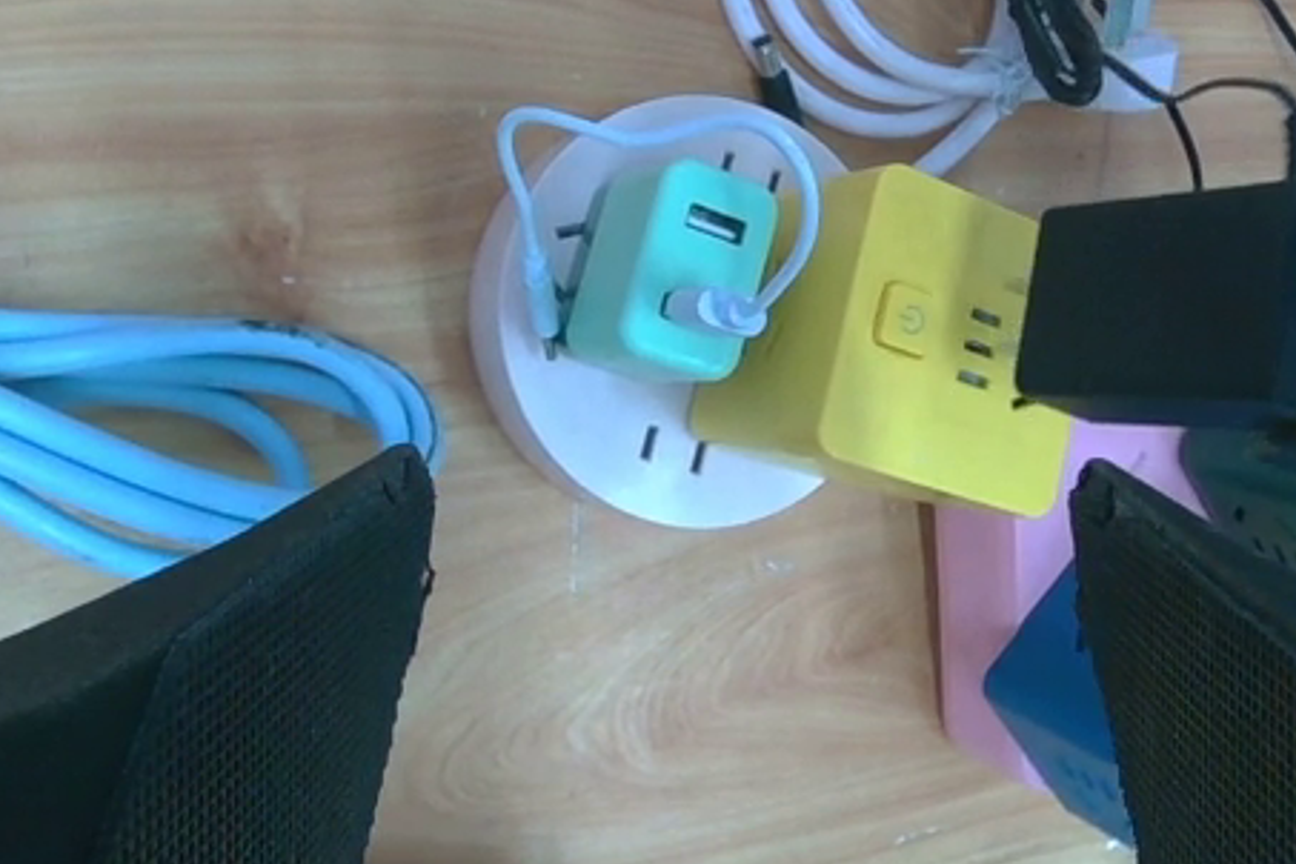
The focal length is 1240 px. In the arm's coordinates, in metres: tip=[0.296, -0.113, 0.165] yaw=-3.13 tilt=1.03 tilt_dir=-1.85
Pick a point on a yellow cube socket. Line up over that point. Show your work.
Yellow cube socket: at (874, 396)
Where the gripper would land: (467, 442)
Gap right in the image ≈ 0.058 m
Gap up in the image ≈ 0.011 m
Image right, in the arm's axes = (cos(yaw), sin(yaw)) = (cos(-3.13), sin(-3.13)) = (-1.000, -0.012)
Image up, in the arm's axes = (-sin(yaw), cos(yaw)) = (0.012, -1.000)
Move = gap right × image right + gap up × image up = 0.058 × (-1.000, -0.012) + 0.011 × (0.012, -1.000) = (-0.058, -0.012) m
Goal = tip + move = (0.296, -0.113) + (-0.058, -0.012) = (0.238, -0.125) m
Length of the move = √((-0.058)² + (-0.012)²) = 0.059 m
Lined up before the move (within 0.02 m)? 0.059 ≥ 0.02, so no
